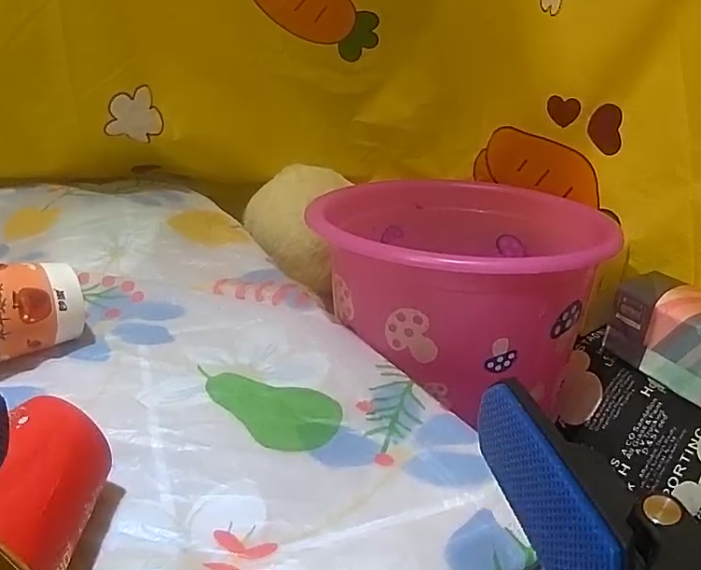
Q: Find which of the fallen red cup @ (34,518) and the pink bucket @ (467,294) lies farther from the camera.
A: The pink bucket
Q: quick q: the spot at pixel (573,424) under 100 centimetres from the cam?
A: Yep
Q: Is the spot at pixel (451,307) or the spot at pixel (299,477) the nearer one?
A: The spot at pixel (299,477)
